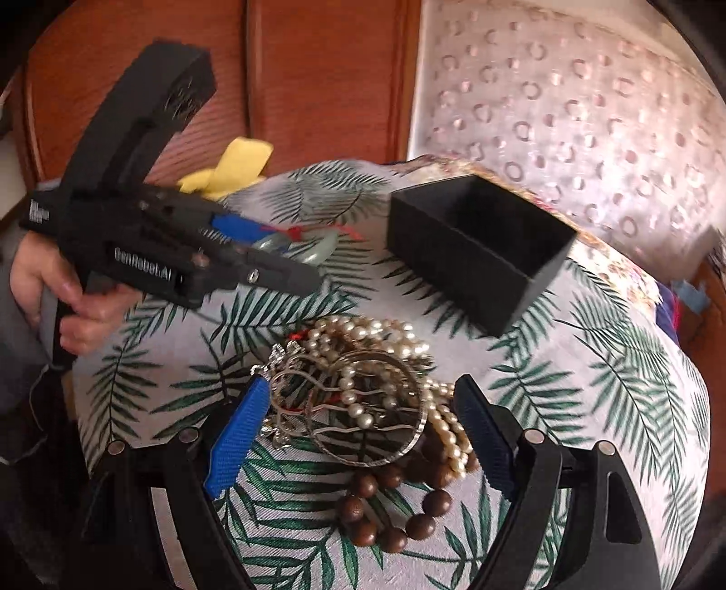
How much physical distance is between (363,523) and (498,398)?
0.349ft

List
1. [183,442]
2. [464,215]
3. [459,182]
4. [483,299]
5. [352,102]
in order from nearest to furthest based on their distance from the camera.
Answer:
[183,442], [483,299], [459,182], [464,215], [352,102]

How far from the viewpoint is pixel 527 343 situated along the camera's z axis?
0.587 ft

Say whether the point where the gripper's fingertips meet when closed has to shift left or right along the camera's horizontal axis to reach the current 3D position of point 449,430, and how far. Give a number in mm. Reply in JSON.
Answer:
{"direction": "right", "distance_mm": 41}

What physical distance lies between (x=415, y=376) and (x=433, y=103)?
2.337m

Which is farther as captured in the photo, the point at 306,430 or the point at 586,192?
the point at 586,192

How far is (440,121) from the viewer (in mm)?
1782

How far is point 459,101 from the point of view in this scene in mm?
1576

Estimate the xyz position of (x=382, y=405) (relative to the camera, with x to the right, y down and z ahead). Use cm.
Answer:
(1.1, 5.1, 13.8)

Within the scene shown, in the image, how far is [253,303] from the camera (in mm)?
200

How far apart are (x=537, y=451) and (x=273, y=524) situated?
120mm

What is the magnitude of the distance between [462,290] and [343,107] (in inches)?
41.52

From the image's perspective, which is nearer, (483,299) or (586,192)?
(483,299)

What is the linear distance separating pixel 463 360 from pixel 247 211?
28.5 centimetres

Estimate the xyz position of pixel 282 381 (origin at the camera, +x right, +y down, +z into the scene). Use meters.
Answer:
(-0.046, 0.043, 0.152)

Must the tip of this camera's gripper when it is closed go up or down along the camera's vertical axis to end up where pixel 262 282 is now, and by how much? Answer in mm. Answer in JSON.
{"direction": "up", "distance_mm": 47}

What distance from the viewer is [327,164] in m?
0.415

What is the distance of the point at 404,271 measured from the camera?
22.9 centimetres

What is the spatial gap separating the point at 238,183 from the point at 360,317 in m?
0.553

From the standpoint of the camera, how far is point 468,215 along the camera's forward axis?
27.5cm

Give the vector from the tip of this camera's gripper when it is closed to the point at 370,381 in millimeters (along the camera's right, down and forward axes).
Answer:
(4, 5, 21)

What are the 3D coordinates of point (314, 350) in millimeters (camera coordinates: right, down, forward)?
(-28, 27, 166)

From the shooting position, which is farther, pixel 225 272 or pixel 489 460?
pixel 225 272

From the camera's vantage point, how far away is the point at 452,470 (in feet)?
0.345

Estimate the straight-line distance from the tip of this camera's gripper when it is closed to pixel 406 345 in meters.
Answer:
0.037

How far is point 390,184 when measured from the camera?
0.361 m

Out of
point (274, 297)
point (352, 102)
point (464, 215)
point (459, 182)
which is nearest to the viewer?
point (274, 297)
